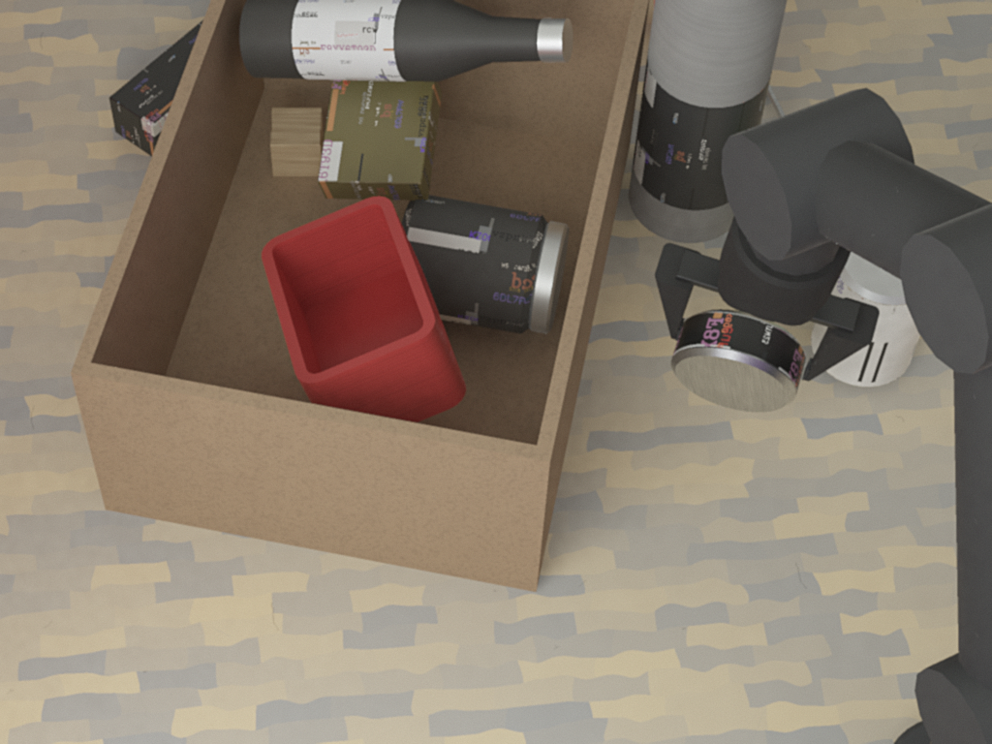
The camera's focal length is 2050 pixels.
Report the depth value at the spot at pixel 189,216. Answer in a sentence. Along the camera's viewing axis, the spot at pixel 189,216 is 145 centimetres out.
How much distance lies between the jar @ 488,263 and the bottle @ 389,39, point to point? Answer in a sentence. Between the jar @ 488,263 and the bottle @ 389,39, the distance is 17 centimetres.
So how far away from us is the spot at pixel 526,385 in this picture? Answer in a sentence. The spot at pixel 526,385 has a depth from the camera of 147 centimetres.
